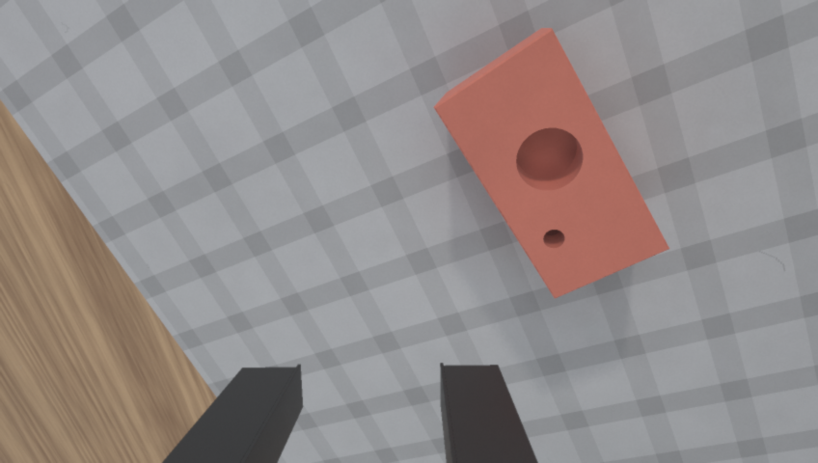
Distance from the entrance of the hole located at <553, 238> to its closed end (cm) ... 0.9
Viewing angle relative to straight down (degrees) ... 26
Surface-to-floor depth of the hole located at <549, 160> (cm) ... 1.1
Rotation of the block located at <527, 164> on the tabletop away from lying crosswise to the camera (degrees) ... 55
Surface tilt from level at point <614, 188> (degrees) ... 0
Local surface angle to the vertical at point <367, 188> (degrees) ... 90
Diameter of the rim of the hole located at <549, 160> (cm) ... 1.7
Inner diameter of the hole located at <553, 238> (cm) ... 0.6
